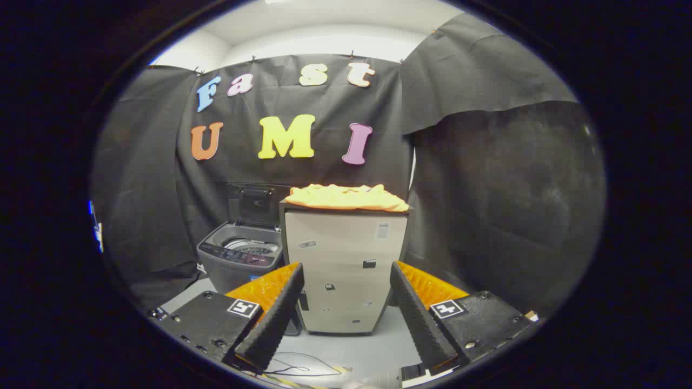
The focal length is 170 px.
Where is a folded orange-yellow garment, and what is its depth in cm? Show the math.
Pixel: (346, 197)
Edge pixels: (289, 194), (402, 199)
Size in pixels = sqrt((402 - 289)^2 + (199 - 194)^2) = 113 px
Physical size: about 36.6 cm
Depth = focal length * physical size / size in pixels = 170 * 36.6 / 113 = 55.1 cm
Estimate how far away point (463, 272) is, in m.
0.62
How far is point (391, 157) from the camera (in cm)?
104.0
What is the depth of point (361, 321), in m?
0.65
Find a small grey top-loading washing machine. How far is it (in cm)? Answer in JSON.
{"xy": [240, 259], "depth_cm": 53.6}
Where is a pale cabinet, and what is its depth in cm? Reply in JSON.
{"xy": [343, 265], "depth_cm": 55.2}
